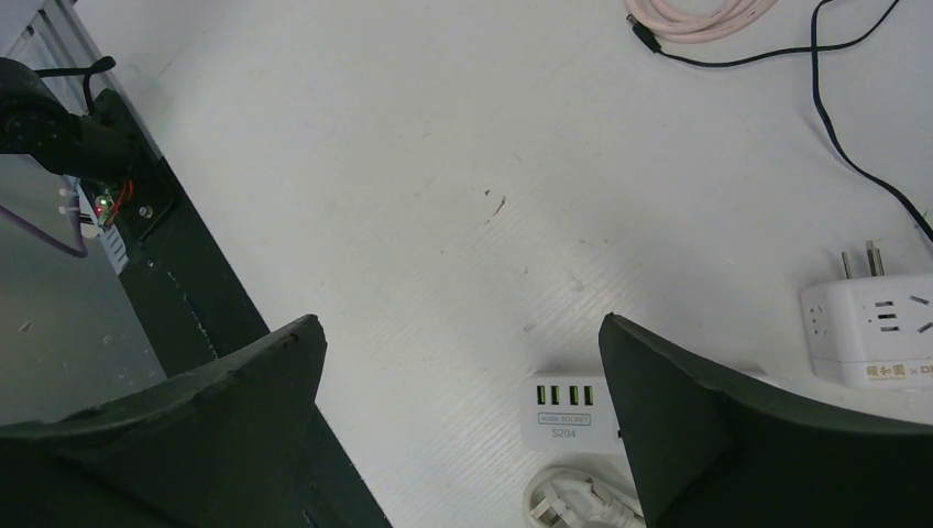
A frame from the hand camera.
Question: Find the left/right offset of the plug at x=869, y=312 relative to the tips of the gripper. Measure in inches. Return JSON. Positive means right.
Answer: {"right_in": 8.2}

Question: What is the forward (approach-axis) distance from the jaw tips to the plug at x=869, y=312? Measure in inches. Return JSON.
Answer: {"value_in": 2.1}

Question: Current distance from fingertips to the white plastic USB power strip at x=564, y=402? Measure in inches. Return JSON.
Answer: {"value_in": 7.5}

